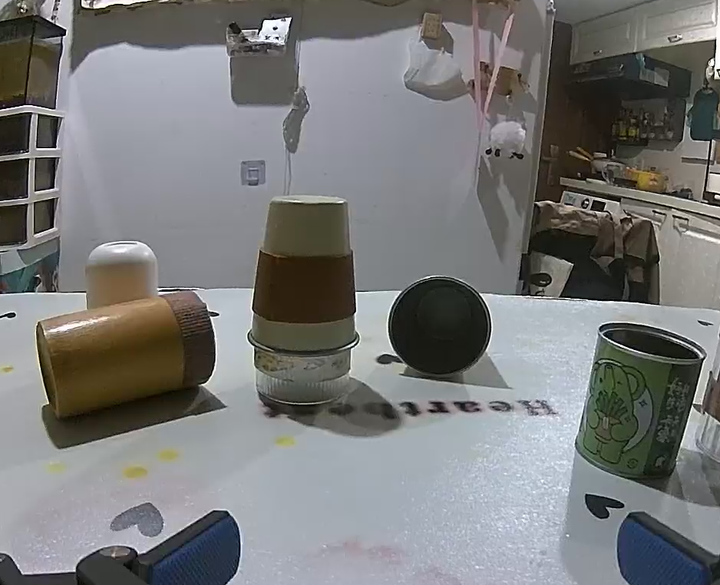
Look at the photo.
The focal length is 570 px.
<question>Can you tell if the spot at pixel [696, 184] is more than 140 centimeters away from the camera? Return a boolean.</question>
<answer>True</answer>
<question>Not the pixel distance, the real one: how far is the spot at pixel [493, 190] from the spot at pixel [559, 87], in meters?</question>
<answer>2.434 meters</answer>
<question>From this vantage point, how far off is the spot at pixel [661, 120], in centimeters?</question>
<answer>292.5 centimeters</answer>
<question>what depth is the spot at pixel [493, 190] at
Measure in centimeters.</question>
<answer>132.5 centimeters</answer>
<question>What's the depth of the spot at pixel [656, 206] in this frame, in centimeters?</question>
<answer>236.0 centimeters</answer>
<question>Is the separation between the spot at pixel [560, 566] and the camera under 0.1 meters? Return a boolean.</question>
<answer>False</answer>
